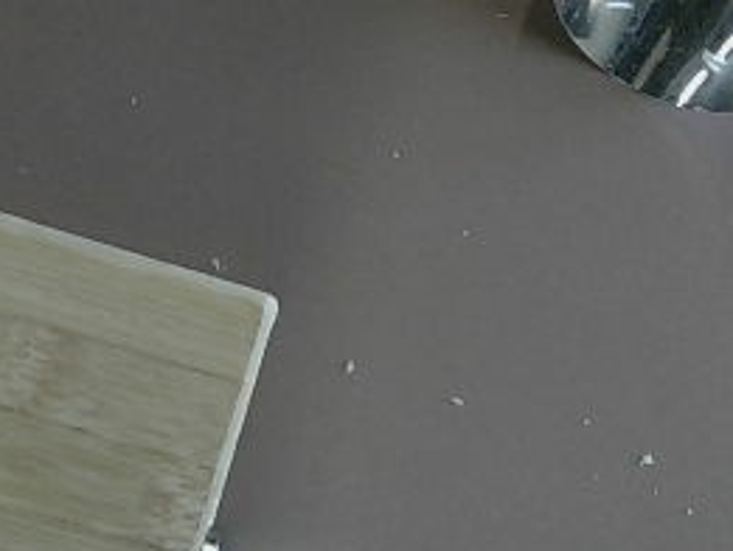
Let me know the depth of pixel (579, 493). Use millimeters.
roughly 340mm
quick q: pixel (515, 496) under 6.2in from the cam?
no
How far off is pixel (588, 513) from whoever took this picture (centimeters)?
roughly 34.0cm
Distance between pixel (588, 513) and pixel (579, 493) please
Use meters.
roughly 0.006m
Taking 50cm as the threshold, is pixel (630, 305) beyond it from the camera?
no
